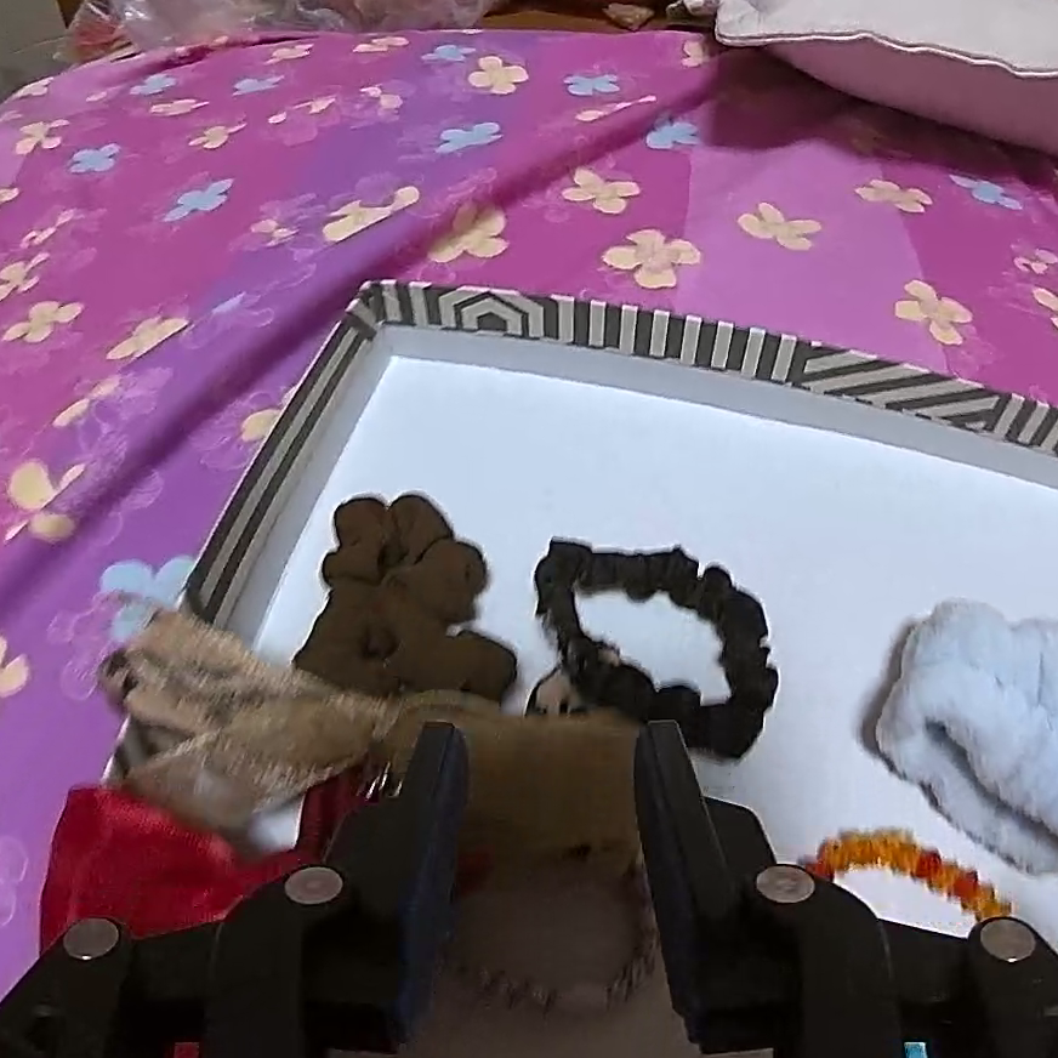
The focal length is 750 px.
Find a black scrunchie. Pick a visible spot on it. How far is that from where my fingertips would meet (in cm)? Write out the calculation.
Where the fingertips would meet: pixel (553, 747), depth ≈ 13.1 cm
Black scrunchie: pixel (711, 726), depth ≈ 17.3 cm
Forward = object depth − fingertip depth = 17.3 − 13.1 = 4.2 cm
Right of the fingertips ≈ 3.8 cm
Down from the fingertips ≈ 0.7 cm
Total distance = √(forward² + right² + down²) = √(4.2² + 3.8² + 0.7²) = 5.7 cm
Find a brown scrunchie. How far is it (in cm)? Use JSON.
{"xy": [402, 578], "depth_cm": 18.8}
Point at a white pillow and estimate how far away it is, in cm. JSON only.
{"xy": [967, 47], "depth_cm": 27.7}
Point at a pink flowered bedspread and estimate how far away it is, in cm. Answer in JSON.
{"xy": [10, 431], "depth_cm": 25.6}
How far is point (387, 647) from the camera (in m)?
0.183
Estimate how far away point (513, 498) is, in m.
0.230
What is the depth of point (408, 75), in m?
0.428
